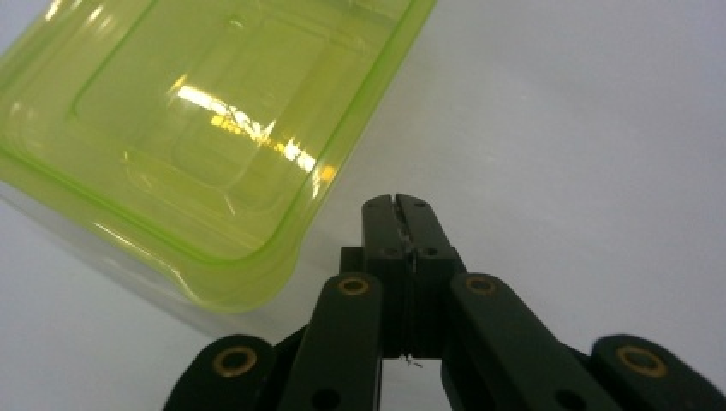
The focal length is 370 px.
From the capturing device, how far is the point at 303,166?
0.15 m

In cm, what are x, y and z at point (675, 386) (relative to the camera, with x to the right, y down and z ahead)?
(4.2, 2.4, 4.9)

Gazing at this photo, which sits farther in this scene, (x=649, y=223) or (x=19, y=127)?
(x=19, y=127)

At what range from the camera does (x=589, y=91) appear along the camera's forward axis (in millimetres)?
163

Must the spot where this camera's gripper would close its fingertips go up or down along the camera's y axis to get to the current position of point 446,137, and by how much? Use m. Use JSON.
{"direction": "up", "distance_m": 0.035}

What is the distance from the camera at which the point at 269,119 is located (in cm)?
16.1

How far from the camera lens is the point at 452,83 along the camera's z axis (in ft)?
0.54

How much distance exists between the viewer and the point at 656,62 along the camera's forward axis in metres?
0.17

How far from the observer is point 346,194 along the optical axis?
0.15 meters

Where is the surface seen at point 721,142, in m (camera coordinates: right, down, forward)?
(0.150, -0.026, 0.154)

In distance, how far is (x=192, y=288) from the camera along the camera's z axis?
0.13 m

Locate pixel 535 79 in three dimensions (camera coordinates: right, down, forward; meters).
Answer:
(0.077, -0.056, 0.165)

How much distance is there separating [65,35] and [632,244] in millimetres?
271

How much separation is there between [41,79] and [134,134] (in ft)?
0.19

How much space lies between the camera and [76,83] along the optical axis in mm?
173

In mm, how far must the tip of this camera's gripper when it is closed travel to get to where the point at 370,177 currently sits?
46

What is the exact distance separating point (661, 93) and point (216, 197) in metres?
0.20

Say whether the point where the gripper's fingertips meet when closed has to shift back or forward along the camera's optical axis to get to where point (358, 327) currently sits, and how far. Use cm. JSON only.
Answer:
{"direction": "back", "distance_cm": 5.2}

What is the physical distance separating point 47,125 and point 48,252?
2.37 inches

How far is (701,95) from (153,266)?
23.7 cm

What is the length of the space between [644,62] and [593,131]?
1.75 inches

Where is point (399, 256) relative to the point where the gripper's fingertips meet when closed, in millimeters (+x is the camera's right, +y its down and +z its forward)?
(-1, 4, -34)

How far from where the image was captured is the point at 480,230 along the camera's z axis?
5.76 inches
